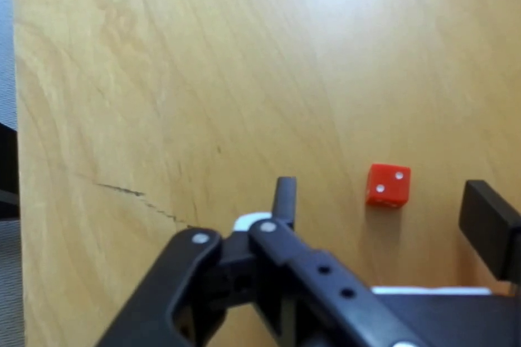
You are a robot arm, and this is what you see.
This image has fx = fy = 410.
[request] How much jaw opening does the red die at pixel 388,177 require, in m? Reply in plain English.
[reply] That'd be about 0.016m.
